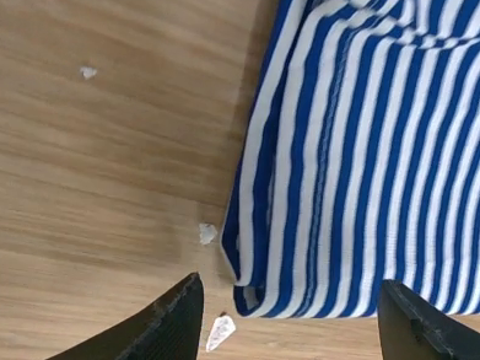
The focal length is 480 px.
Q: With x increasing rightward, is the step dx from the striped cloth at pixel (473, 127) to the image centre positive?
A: no
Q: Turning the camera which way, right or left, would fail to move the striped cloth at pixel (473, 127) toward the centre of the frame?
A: left
